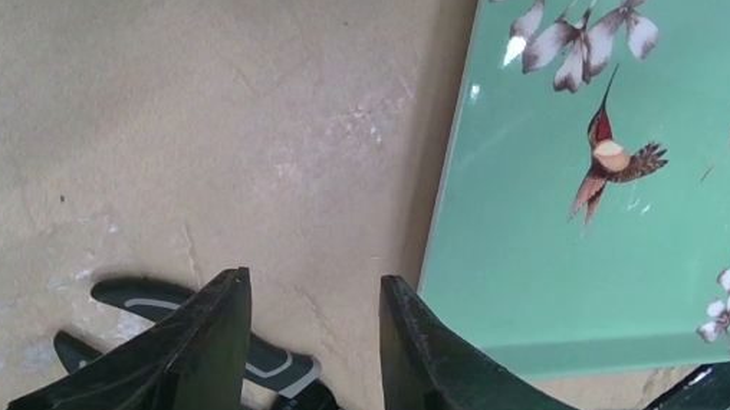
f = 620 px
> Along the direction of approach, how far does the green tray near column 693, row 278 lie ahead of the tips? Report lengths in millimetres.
116
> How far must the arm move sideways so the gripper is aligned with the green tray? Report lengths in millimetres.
right 212
